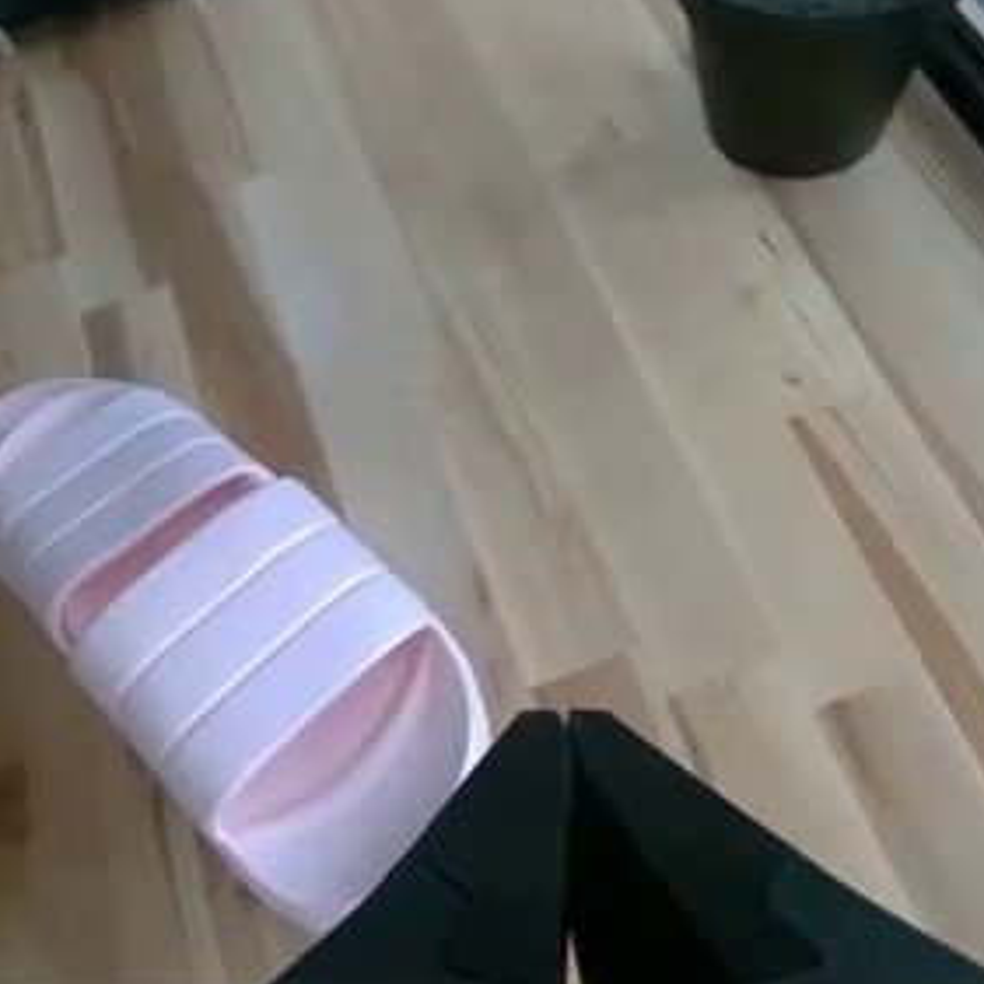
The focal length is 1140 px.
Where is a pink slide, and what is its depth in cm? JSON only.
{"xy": [271, 663], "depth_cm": 34.4}
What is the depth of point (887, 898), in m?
0.38
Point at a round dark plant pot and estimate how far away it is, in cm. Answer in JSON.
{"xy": [814, 5], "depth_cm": 45.0}
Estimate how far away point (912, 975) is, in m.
0.06
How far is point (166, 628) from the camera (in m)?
0.35
